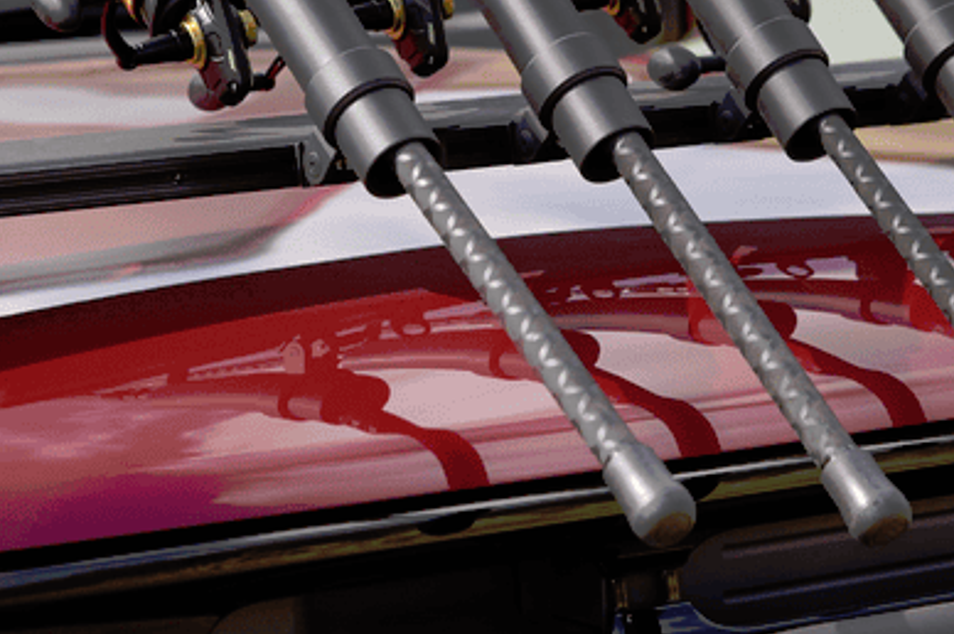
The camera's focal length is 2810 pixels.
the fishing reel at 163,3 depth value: 1.92 metres
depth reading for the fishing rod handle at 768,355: 1.57 metres
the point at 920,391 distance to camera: 1.72 metres
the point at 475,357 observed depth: 1.70 metres
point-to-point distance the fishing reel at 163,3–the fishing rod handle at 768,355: 0.56 metres
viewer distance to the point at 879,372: 1.73 metres
